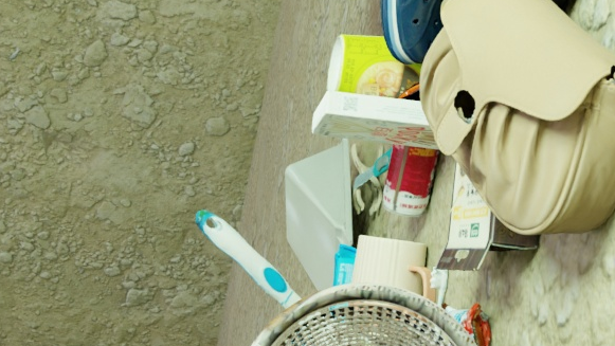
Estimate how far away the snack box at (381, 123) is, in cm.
101.7
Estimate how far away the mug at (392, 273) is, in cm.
108.4
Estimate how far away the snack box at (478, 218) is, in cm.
84.3
